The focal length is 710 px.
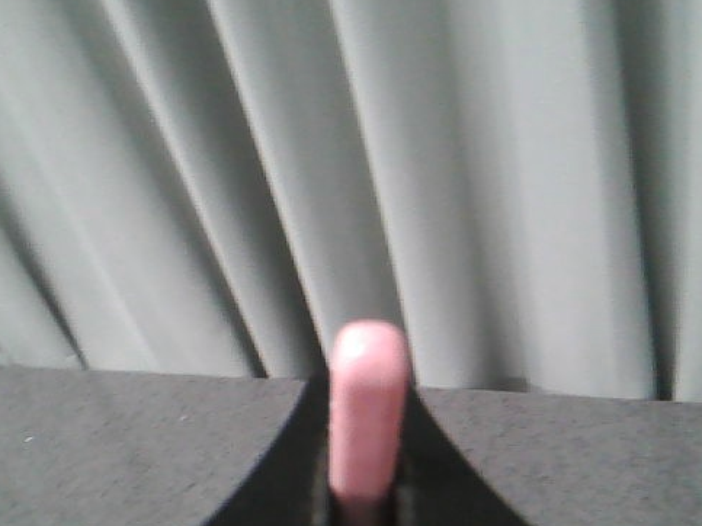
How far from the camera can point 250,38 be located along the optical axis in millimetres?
483

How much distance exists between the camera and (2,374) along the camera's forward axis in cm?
78.3

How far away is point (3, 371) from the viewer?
0.788 metres

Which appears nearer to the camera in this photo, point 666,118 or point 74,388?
point 666,118

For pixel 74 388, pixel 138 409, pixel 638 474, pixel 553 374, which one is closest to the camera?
pixel 638 474

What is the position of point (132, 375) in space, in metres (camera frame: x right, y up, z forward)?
(-0.218, -0.112, 0.725)

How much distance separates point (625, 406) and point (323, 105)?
0.318 m

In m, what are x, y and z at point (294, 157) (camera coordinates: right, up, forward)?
(-0.043, 0.080, 0.539)

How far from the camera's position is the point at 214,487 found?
1.863 ft

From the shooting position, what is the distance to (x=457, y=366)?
0.605m

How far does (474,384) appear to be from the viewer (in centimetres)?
61.8

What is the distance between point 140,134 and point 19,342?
0.311 metres

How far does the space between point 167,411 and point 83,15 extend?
34.8cm

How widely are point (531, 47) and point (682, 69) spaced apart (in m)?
0.089

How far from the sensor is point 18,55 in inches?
21.32

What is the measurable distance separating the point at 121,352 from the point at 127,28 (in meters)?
0.354

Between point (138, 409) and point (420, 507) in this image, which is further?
point (138, 409)

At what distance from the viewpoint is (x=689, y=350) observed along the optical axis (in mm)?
514

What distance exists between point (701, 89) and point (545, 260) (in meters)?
0.163

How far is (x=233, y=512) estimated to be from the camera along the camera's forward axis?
75 mm

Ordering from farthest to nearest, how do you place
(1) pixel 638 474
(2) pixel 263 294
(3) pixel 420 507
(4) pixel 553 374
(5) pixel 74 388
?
(5) pixel 74 388 > (2) pixel 263 294 > (4) pixel 553 374 > (1) pixel 638 474 > (3) pixel 420 507

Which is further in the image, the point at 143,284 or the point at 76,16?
the point at 143,284

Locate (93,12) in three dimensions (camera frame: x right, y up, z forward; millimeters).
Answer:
(-192, 187, 528)
